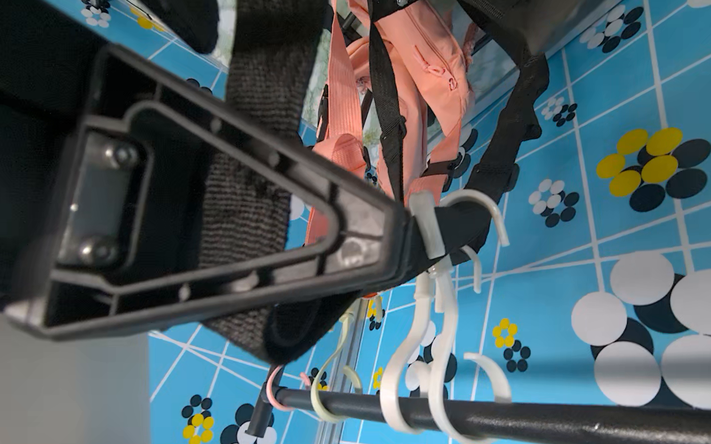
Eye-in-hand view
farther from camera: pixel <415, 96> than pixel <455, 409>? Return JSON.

{"value": true}

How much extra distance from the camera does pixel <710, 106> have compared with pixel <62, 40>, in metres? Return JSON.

{"value_m": 0.253}

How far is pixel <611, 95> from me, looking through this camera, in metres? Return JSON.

{"value_m": 0.447}

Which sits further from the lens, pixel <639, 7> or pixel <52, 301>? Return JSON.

{"value": "pixel <639, 7>"}

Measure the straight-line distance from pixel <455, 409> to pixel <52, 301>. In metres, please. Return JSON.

{"value_m": 0.169}

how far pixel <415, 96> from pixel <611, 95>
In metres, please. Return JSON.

{"value_m": 0.276}

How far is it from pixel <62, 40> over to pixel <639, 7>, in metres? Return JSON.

{"value_m": 0.664}

